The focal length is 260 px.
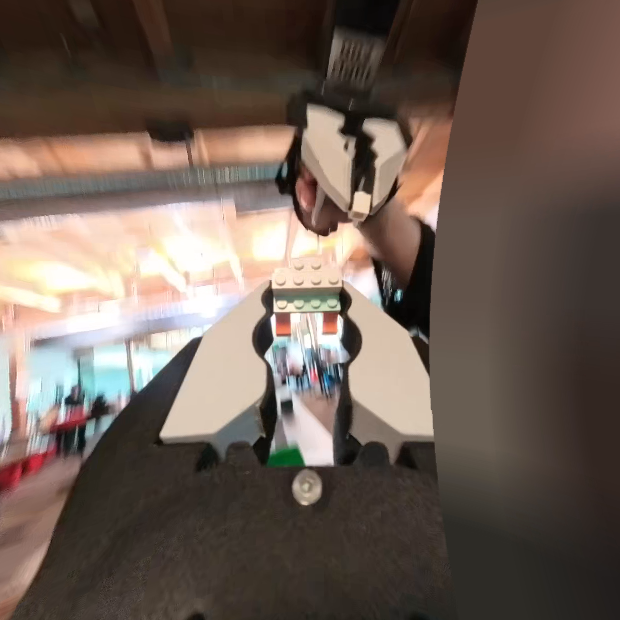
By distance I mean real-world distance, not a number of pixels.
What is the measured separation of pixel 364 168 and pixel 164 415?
0.524 ft

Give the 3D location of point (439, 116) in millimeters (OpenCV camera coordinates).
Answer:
(1210, -1816, 2440)

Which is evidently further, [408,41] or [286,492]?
[408,41]

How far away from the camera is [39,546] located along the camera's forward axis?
6.460 feet

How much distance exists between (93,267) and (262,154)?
12.634 feet

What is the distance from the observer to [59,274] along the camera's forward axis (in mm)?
4922

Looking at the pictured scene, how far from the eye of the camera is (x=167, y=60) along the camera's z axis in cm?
178.4

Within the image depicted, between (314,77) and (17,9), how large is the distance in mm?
1914

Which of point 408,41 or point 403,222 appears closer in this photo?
point 403,222

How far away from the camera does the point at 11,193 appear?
1982mm

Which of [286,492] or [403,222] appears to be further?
[403,222]

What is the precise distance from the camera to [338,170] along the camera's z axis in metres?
0.132

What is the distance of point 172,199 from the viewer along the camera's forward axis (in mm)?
2337

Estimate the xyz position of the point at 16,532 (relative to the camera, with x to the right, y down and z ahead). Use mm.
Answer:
(-2579, 1957, 2289)

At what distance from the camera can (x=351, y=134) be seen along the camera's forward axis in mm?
198

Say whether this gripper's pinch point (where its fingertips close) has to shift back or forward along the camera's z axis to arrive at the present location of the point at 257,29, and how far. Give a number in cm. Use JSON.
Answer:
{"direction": "forward", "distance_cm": 181.6}

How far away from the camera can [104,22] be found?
175.1 centimetres

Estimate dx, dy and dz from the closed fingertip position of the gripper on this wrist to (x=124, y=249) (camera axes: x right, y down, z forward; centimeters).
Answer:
(-325.5, -104.5, 440.4)

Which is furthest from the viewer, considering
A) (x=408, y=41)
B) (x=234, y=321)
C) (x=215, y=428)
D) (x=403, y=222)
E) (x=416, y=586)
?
(x=408, y=41)

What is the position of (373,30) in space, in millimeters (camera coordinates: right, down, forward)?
(44, -195, 181)

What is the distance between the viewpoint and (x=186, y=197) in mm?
2360

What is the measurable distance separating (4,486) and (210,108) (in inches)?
222.84

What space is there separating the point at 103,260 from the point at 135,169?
3.625m

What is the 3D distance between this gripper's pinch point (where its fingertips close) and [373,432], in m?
0.098

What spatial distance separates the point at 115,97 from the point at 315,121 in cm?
253.0

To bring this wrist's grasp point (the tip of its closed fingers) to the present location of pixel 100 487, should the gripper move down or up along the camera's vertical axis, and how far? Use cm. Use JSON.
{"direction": "down", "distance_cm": 5.1}

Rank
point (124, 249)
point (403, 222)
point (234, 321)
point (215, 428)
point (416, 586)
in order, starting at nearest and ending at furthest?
point (416, 586), point (215, 428), point (234, 321), point (403, 222), point (124, 249)
